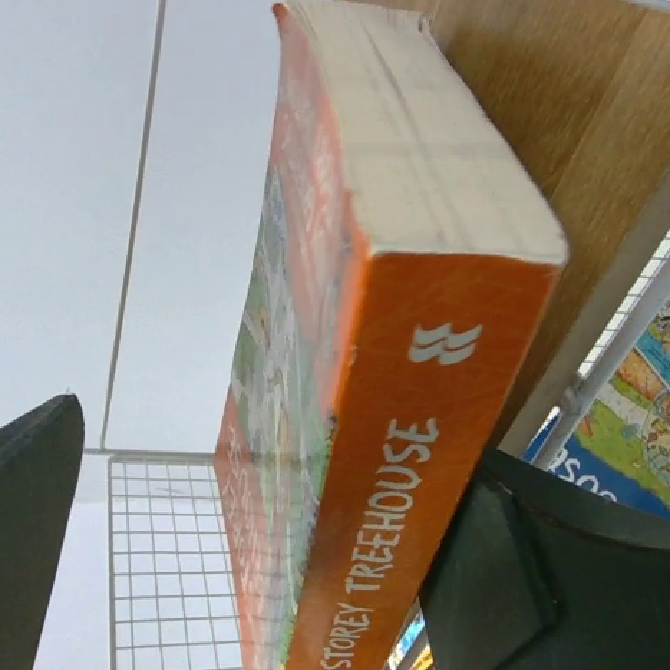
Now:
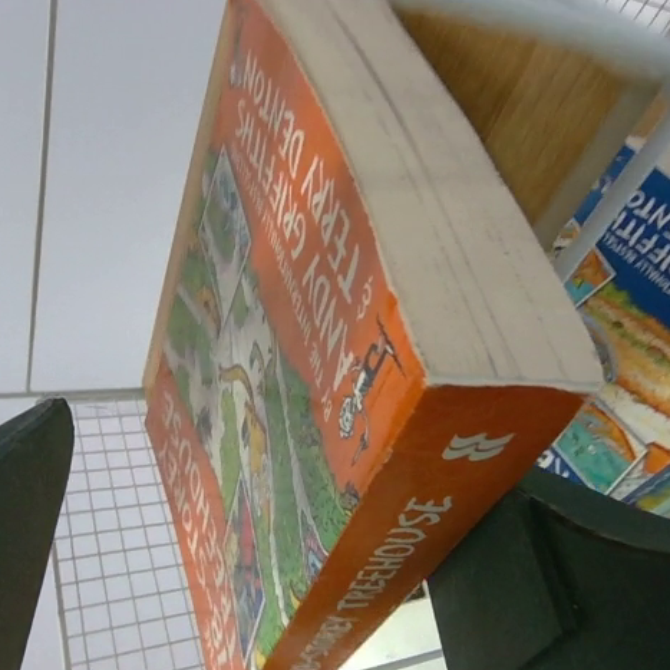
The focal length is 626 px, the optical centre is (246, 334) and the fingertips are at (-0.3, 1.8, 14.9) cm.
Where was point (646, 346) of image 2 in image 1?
out of view
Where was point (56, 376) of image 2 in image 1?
[131, 435]
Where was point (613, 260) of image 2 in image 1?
out of view
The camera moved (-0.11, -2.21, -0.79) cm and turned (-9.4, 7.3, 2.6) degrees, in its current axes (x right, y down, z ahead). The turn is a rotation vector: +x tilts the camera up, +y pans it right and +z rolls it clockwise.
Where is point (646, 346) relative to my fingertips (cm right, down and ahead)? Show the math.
Same point in image 1: out of view, so can't triangulate
Estimated depth ≈ 29.0 cm
Right of the camera ≈ 18.8 cm
Down from the camera ≈ 0.6 cm
From the fingertips = (right, down, depth) - fingertips = (18.8, 0.6, 29.0) - (-0.3, 1.8, 14.9) = (19.1, -1.2, 14.1) cm
Between the fingers? no
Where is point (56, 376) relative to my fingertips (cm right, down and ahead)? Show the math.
Same point in image 1: (131, 435)
Lens distortion: small
Corrected for the turn = (131, 435) rotated by (9.4, -7.3, -2.6) degrees = (51, 340)
Disparity in y = 340 - 376 = -36 px
Pixels from centre = 340 - 334 = 6 px
Depth = (focal length * move down - pixels from centre * move ahead) / disparity = (626 * (-2.21) - 6 * (-0.79)) / (-36) = (-1383.46 - (-4.74)) / (-36) = -1378.72 / (-36) = 38.3 cm
Right of the camera = (x - centre x) * depth / focal length = (56 - 246) * 38.3 / 626 = -11.6 cm
Down from the camera = (y - centre y) * depth / focal length = (376 - 334) * 38.3 / 626 = 2.6 cm
From the fingertips = (right, down, depth) - fingertips = (-11.6, 2.6, 38.3) - (-0.3, 1.8, 14.9) = (-11.3, 0.8, 23.4) cm
Between the fingers? no
